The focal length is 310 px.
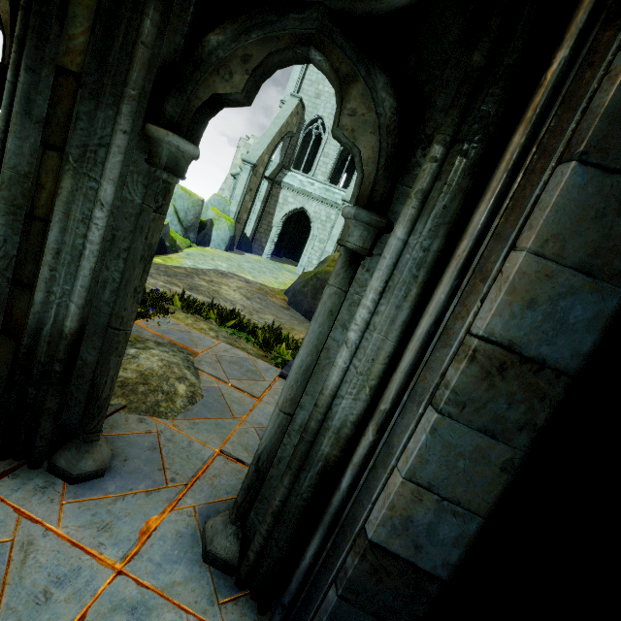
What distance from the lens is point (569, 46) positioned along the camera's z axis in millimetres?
1063

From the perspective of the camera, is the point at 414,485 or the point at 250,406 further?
the point at 250,406

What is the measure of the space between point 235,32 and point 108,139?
833mm

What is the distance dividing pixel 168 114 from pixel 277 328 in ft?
18.1

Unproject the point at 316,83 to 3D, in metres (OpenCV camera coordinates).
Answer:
(0.47, -16.97, 23.25)

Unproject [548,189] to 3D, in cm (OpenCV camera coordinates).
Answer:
(80, -41, 105)

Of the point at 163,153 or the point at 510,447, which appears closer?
the point at 510,447

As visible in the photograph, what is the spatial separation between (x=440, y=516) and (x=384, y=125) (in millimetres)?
1704

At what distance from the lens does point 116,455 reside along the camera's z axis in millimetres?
2328

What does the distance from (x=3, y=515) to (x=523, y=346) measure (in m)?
2.69

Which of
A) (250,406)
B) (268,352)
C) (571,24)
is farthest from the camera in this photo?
(268,352)

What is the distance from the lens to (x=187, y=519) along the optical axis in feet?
6.87

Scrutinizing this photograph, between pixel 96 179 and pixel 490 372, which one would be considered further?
pixel 96 179

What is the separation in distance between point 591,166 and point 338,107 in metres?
1.06

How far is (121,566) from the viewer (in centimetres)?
171

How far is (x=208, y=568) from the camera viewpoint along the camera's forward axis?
1861mm

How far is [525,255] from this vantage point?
3.44 feet

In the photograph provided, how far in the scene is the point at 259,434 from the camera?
3193mm

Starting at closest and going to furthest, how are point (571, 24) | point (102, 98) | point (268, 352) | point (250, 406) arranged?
point (571, 24) < point (102, 98) < point (250, 406) < point (268, 352)

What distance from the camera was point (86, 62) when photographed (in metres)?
1.61

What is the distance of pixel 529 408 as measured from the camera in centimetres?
111

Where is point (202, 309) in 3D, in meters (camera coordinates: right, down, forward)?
(-2.21, -0.03, 6.35)

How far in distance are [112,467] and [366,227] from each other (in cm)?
239
